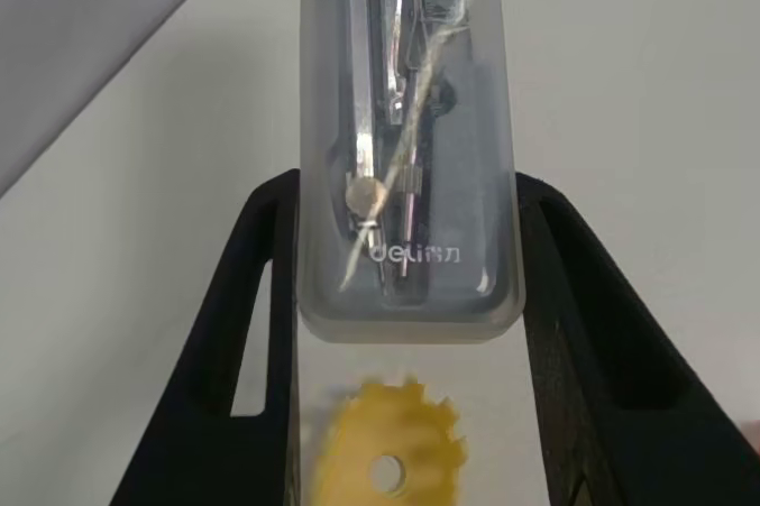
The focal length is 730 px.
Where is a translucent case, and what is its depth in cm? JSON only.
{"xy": [408, 273], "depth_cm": 10.7}
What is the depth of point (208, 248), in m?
0.235
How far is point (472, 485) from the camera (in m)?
0.204
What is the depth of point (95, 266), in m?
0.234
